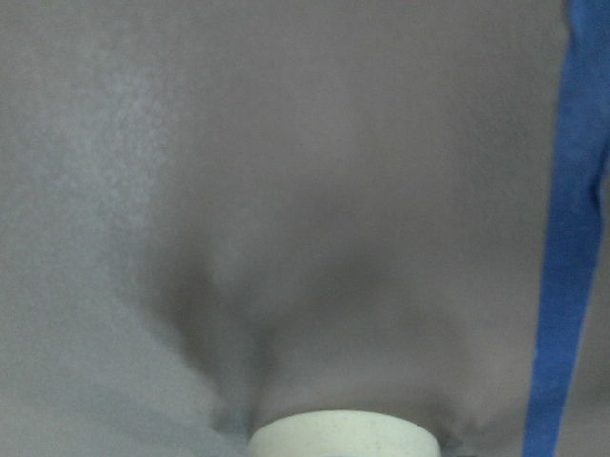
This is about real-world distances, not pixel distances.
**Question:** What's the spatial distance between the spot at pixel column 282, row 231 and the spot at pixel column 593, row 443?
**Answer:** around 13.1 centimetres

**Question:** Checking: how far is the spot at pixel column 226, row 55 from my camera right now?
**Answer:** around 6.8 centimetres

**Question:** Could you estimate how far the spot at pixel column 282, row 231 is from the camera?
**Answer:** around 9.1 centimetres

